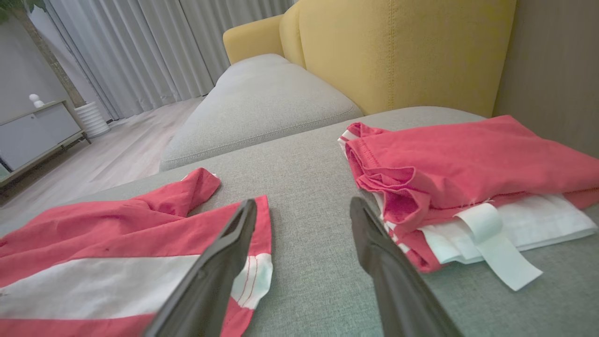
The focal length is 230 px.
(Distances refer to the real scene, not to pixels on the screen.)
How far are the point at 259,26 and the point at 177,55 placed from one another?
142.7 cm

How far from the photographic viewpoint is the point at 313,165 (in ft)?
0.940

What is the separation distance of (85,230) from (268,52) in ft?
8.746

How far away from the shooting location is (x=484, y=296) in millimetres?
136

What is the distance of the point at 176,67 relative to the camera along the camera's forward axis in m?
3.106

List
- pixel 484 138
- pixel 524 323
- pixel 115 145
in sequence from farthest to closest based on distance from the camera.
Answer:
pixel 115 145, pixel 484 138, pixel 524 323

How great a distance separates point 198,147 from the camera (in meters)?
0.561

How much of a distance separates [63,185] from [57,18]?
2592 millimetres

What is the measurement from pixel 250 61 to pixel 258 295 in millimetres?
2299

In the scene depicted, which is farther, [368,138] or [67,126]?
[67,126]

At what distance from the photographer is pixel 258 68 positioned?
1.466 m

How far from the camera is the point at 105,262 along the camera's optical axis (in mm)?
152

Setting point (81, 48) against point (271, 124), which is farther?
point (81, 48)

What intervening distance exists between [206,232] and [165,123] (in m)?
2.654

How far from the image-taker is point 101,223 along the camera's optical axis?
0.185 metres

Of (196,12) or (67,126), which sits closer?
(67,126)

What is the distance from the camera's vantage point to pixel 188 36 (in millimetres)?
2939

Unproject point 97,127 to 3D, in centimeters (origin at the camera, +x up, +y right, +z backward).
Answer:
(70.3, -238.5, -263.1)

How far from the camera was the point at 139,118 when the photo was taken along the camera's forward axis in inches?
118.42

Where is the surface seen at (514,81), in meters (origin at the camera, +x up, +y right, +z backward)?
(0.241, 0.489, -0.501)

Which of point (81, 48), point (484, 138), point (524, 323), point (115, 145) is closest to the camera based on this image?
point (524, 323)

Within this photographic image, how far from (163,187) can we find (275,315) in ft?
0.573

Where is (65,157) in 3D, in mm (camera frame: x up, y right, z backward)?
(309, -2390, -2255)
